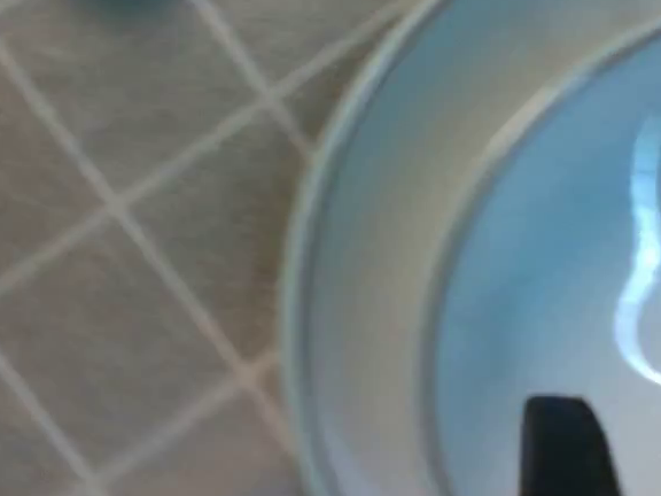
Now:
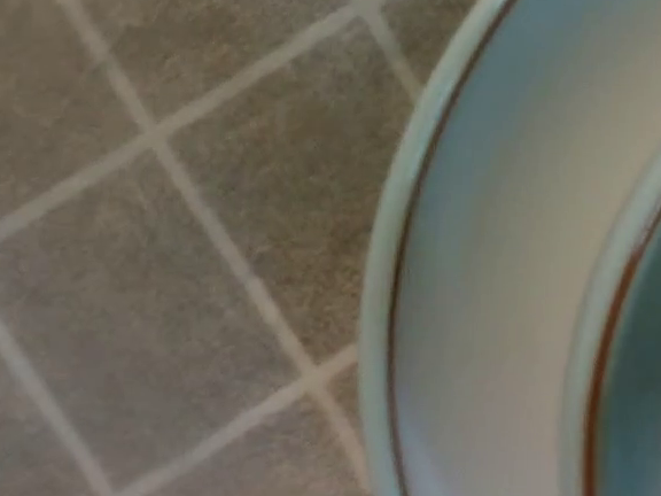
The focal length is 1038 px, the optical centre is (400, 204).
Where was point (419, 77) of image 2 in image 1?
[312, 146]
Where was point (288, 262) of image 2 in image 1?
[220, 291]
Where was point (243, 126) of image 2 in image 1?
[181, 194]
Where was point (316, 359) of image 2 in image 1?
[246, 361]
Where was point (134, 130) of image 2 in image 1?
[101, 202]
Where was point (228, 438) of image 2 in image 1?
[183, 428]
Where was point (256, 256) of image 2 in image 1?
[196, 289]
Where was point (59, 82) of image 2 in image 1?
[41, 171]
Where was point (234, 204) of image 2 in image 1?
[178, 252]
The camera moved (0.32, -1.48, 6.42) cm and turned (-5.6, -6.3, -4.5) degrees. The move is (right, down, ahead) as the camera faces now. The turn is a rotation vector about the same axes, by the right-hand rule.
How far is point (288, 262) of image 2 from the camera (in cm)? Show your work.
Match in image 1: (220, 291)
Lens distortion: small
Without the rotation = (220, 291) rotated by (5.6, 6.3, 4.5) degrees = (334, 179)
Disparity in y = 179 - 262 = -83 px
Pixels from centre = 179 - 204 = -25 px
Depth = (focal length · move down - pixels from centre · move ahead) / disparity = (1038 · (-1.48) - (-25) · 6.42) / (-83) = (-1536.24 - (-160.5)) / (-83) = -1375.74 / (-83) = 16.6 cm
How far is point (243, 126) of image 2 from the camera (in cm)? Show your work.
Match in image 1: (181, 194)
Lens distortion: small
Without the rotation = (181, 194) rotated by (5.6, 6.3, 4.5) degrees = (302, 81)
Disparity in x = 302 - 243 = 59 px
Pixels from centre = 302 - 400 = -98 px
Depth = (focal length · move right - pixels from centre · move ahead) / disparity = (1038 · 0.32 - (-98) · 6.42) / 59 = (332.16 - (-629.16)) / 59 = 961.32 / 59 = 16.3 cm
